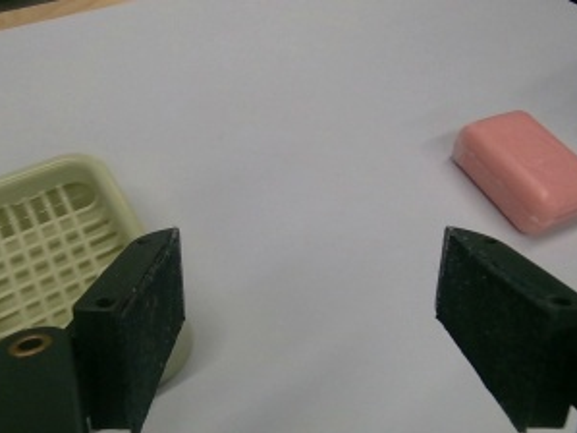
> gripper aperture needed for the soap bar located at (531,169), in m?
Approximately 0.078 metres.
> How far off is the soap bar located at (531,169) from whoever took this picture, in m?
0.237 metres.
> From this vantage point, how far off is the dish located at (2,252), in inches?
Depth: 7.8 inches.
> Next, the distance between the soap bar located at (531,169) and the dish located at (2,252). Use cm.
approx 28.2 centimetres
